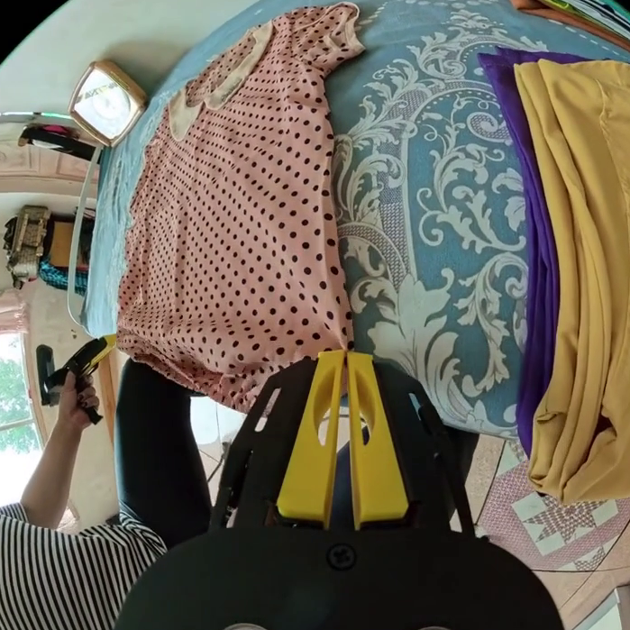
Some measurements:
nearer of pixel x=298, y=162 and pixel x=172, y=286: pixel x=298, y=162
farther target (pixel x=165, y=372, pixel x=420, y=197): pixel x=165, y=372
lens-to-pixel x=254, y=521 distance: 4.8 centimetres
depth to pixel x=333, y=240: 24.3 centimetres
